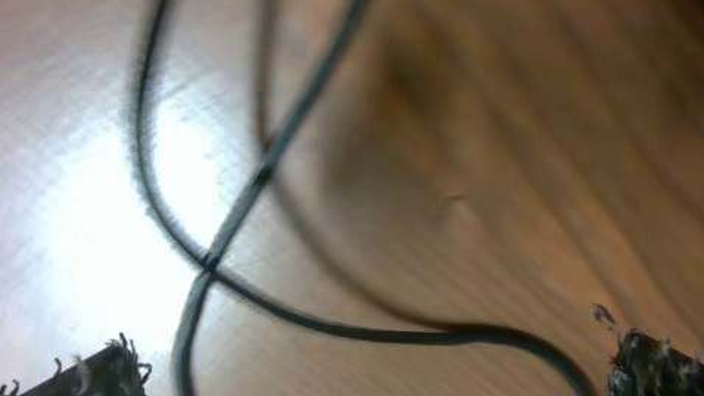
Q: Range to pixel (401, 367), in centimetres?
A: 18.0 centimetres
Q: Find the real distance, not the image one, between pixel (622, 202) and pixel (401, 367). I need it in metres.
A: 0.098 metres
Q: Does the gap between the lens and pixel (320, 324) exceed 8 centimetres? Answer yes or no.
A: yes
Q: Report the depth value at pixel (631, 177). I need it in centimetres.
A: 15.3 centimetres
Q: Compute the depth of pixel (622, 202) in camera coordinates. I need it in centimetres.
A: 15.5 centimetres
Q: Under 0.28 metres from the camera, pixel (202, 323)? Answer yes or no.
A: yes
